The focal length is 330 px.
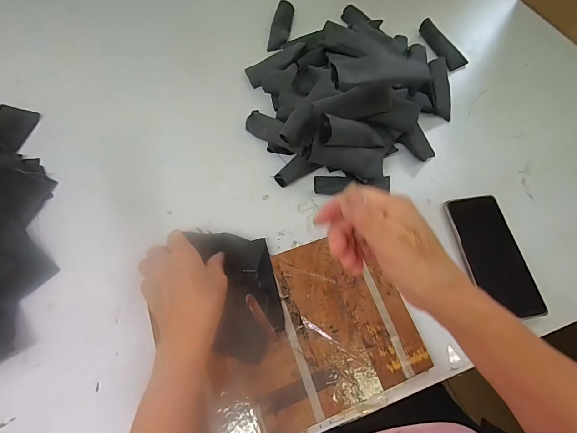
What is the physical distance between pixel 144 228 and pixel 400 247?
0.327 metres

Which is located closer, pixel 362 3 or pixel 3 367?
pixel 3 367

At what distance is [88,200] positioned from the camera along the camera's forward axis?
1.452ft

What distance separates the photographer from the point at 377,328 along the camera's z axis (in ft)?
1.217

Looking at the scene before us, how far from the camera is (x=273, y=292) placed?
37.9cm

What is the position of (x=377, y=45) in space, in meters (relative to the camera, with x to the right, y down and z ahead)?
(0.130, -0.248, 0.458)

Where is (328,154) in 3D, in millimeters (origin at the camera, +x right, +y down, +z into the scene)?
(51, -78, 399)

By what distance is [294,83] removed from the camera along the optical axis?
17.91 inches

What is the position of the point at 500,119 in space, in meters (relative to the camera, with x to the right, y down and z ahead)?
(0.345, -0.157, 0.506)

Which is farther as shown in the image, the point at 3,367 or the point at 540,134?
the point at 540,134

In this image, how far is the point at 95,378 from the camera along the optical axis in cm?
35.9

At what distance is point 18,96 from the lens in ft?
1.671

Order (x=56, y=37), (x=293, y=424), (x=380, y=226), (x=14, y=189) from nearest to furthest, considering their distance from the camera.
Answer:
(x=380, y=226)
(x=293, y=424)
(x=14, y=189)
(x=56, y=37)

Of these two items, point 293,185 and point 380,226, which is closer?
point 380,226

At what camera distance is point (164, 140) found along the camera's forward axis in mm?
488

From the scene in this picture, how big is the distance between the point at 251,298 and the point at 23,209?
308mm

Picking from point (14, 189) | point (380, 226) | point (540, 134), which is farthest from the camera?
point (540, 134)

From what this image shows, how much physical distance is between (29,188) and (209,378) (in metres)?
0.335

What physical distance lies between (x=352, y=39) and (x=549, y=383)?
441 mm

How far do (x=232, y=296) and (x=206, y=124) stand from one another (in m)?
0.270

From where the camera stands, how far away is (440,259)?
0.221 metres

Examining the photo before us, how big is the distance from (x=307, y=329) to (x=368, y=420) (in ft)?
0.856

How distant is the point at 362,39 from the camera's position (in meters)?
0.454
